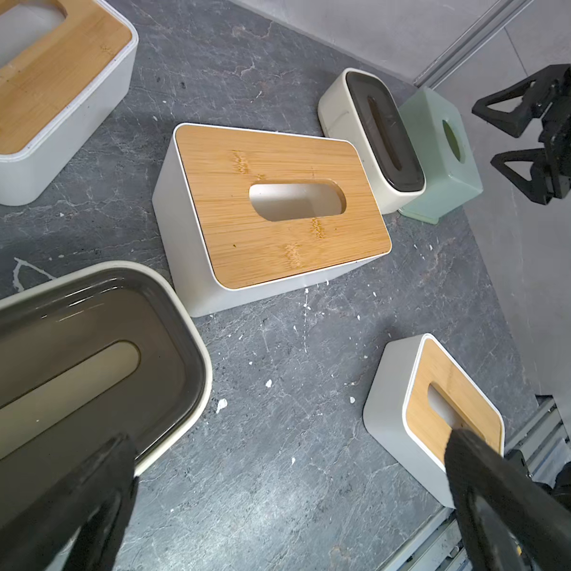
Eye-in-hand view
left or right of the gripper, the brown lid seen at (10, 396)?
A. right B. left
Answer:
B
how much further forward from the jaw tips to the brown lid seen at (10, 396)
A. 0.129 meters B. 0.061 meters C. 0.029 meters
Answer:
B
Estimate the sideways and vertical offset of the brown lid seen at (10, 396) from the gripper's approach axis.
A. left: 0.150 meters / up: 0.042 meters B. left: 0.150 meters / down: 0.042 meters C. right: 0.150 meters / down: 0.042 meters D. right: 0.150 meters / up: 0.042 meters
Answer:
B
